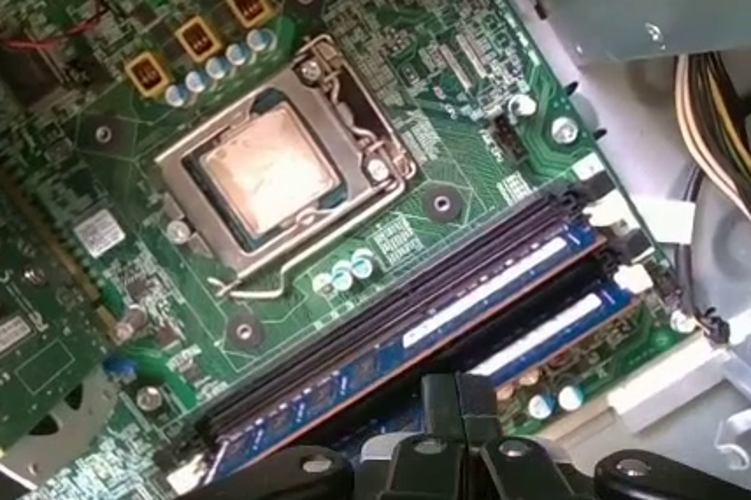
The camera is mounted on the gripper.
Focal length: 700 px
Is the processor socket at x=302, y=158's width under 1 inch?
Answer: No.
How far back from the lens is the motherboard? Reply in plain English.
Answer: By my estimate, the motherboard is 8.2 inches from the camera.
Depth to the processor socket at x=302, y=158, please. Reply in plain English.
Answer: Along the camera's viewing axis, the processor socket at x=302, y=158 is 8.2 inches out.
